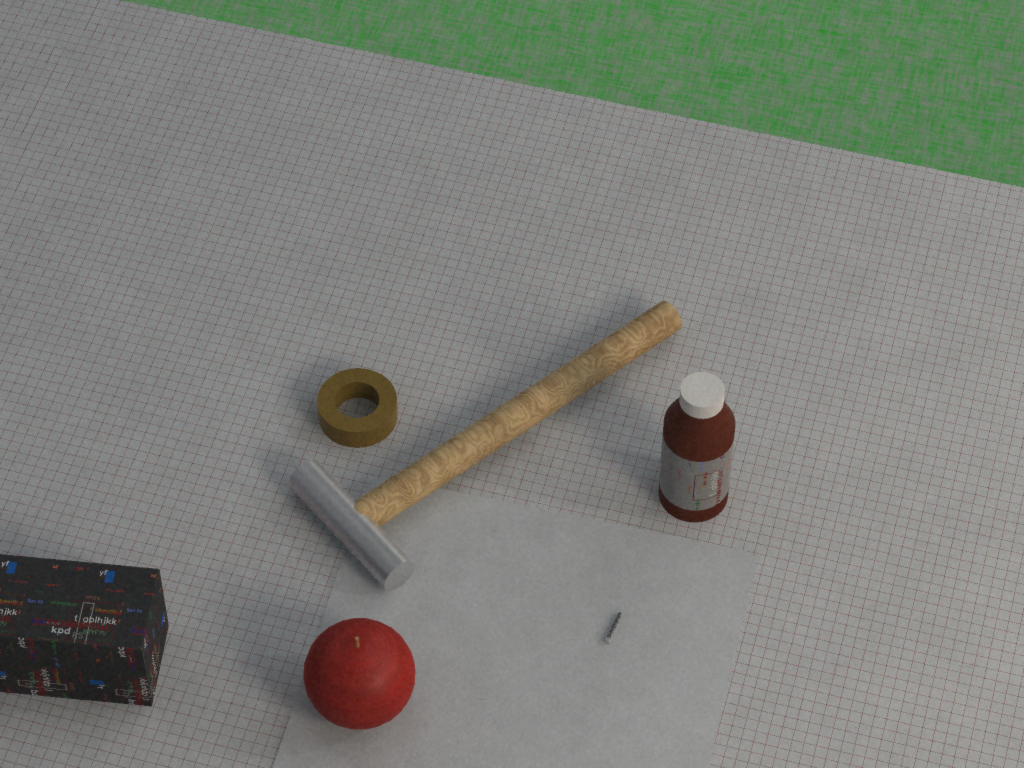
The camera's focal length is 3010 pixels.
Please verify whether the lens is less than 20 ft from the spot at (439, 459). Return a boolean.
True
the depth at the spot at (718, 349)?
Somewhere near 7.2 ft.
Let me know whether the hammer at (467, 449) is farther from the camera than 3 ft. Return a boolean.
True
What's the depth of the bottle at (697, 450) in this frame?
Looks like 6.7 ft.
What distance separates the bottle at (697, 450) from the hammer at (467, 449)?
Best guess: 0.6 ft.
